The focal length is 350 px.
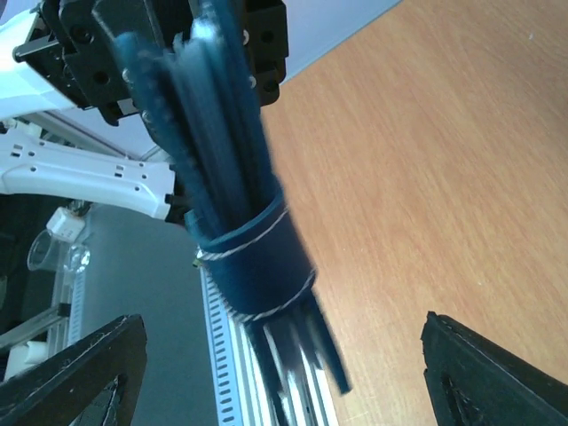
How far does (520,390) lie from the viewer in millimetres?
58

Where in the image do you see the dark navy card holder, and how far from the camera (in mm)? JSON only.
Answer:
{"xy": [223, 177], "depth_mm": 71}

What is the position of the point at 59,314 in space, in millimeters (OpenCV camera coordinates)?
(-477, 224, 743)

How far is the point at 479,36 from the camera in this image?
46.6cm

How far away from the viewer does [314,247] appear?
1.599ft

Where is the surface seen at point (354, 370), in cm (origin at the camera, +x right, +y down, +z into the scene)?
(8.4, 18.3, 39.8)

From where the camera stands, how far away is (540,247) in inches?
13.59

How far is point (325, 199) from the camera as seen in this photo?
0.506m

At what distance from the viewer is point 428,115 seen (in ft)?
1.528

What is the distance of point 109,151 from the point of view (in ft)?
2.532

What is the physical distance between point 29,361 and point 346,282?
0.729 m

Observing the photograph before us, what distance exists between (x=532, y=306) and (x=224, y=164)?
0.377 m

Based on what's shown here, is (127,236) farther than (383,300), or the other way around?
(127,236)

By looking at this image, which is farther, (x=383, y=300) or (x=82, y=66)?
(x=383, y=300)

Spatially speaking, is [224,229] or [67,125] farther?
[67,125]

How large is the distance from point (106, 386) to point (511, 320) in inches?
14.80

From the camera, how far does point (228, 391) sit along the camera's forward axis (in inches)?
18.61

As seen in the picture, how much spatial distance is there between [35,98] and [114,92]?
0.498 feet
